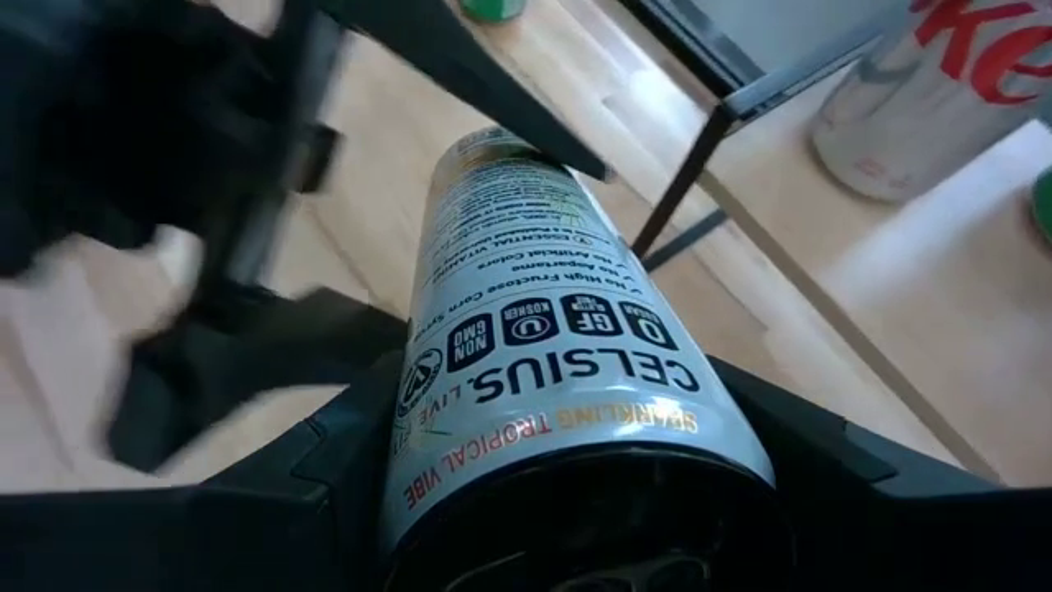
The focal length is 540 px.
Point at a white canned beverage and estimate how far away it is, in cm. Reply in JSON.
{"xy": [937, 96], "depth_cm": 20.2}
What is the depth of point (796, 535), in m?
0.072
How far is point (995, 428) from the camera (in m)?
0.221
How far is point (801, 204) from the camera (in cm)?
25.3
